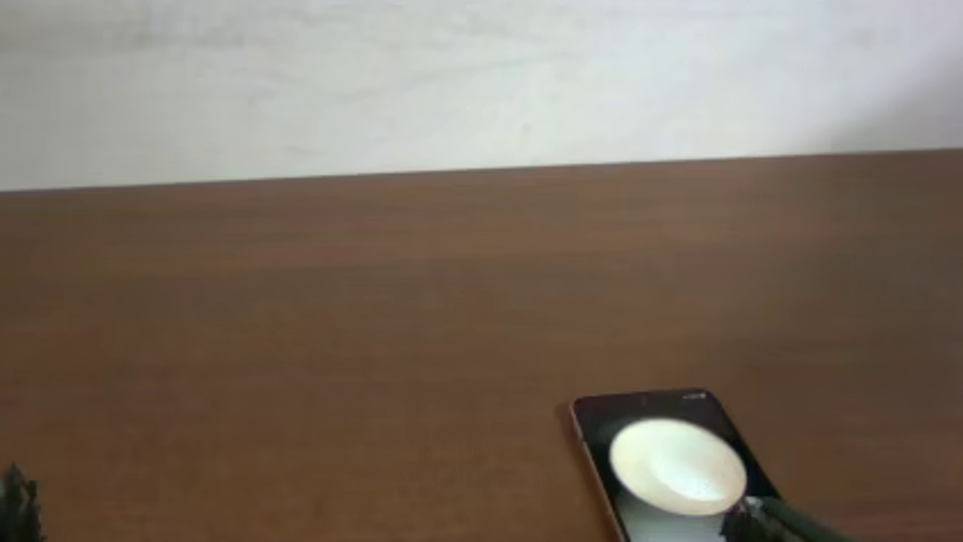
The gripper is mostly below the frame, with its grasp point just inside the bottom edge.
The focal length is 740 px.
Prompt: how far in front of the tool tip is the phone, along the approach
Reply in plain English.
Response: Something like 7.1 in.

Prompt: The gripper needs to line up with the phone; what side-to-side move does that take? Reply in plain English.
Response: 4.8 in right, roughly.

